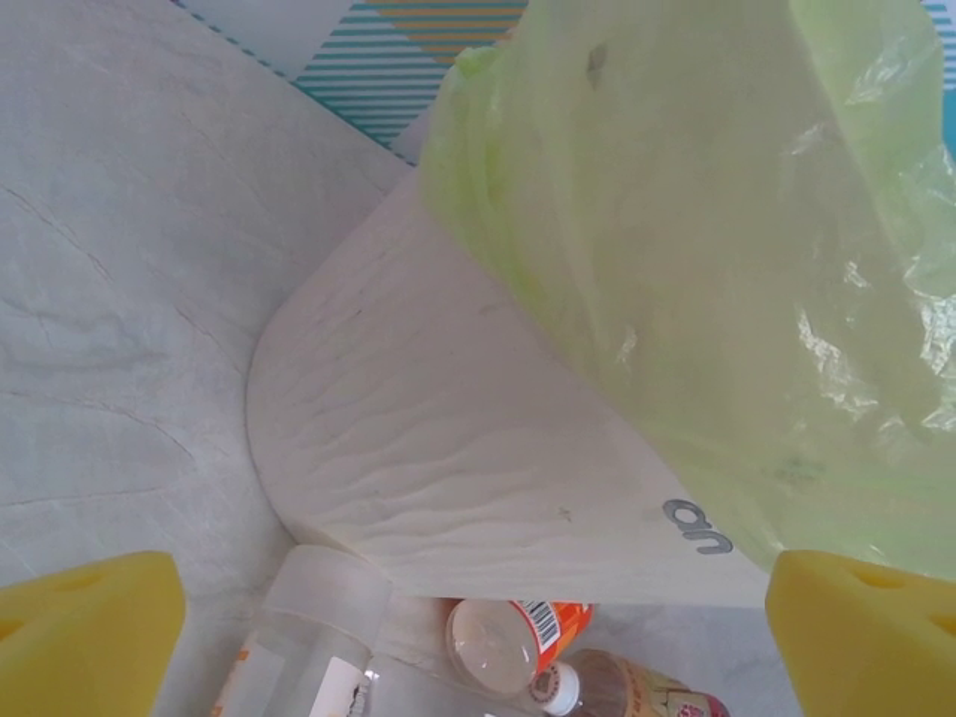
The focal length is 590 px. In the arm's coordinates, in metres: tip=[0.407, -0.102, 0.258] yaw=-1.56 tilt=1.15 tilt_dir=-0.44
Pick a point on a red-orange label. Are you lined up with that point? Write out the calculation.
Red-orange label: at (556, 623)
Where the gripper would land, going straight down: (76, 647)
Gap right in the image ≈ 0.229 m
Gap up in the image ≈ 0.017 m
Image right, in the arm's axes = (cos(yaw), sin(yaw)) = (cos(-1.56), sin(-1.56)) = (0.011, -1.000)
Image up, in the arm's axes = (-sin(yaw), cos(yaw)) = (1.000, 0.011)
Move = gap right * image right + gap up * image up = 0.229 * (0.011, -1.000) + 0.017 * (1.000, 0.011) = (0.020, -0.229) m
Target = tip + move = (0.407, -0.102) + (0.020, -0.229) = (0.427, -0.331) m
Distance to move = sqrt(0.020^2 + (-0.229)^2) = 0.230 m
Lined up (within 0.02 m)? 0.230 >= 0.02, so no
